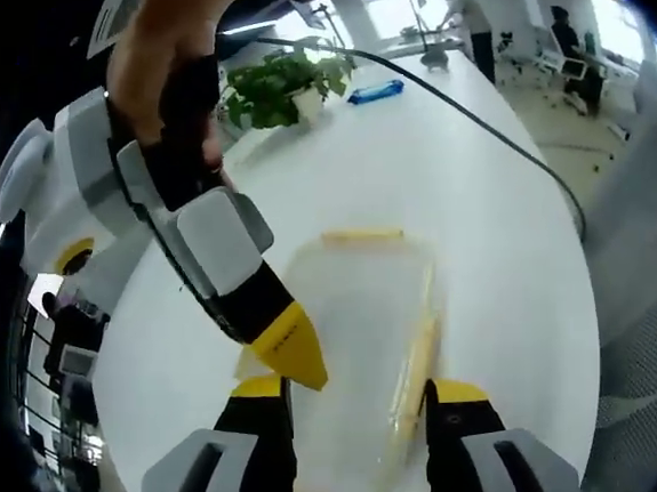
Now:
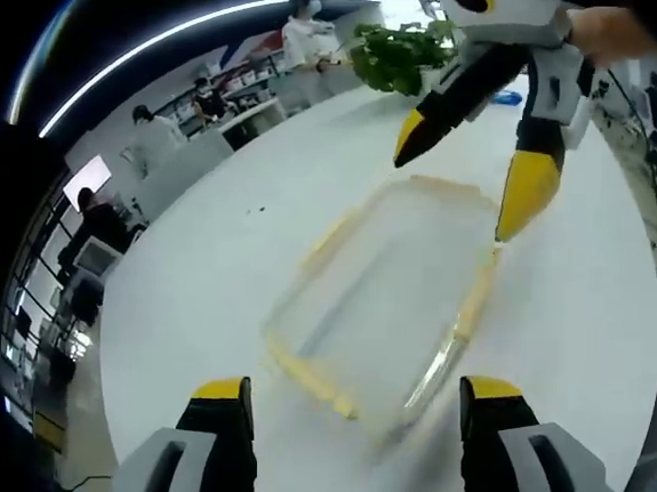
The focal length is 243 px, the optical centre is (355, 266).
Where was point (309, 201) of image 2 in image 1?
hidden
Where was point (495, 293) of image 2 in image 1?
[350, 327]
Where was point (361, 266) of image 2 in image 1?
hidden
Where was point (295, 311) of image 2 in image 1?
[212, 377]
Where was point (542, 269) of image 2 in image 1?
[402, 284]
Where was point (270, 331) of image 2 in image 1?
[201, 397]
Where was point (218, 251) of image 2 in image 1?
[160, 337]
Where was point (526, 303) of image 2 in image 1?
[383, 327]
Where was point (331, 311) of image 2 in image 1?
[232, 372]
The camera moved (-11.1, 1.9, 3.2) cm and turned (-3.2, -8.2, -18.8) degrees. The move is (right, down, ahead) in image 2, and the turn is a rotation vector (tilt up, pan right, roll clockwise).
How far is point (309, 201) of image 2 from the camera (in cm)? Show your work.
In image 1: hidden, so can't triangulate
Depth by eye ≈ 35.7 cm
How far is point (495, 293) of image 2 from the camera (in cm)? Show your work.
In image 1: (350, 327)
Lens distortion: too large to triangulate
Depth by eye ≈ 18.5 cm
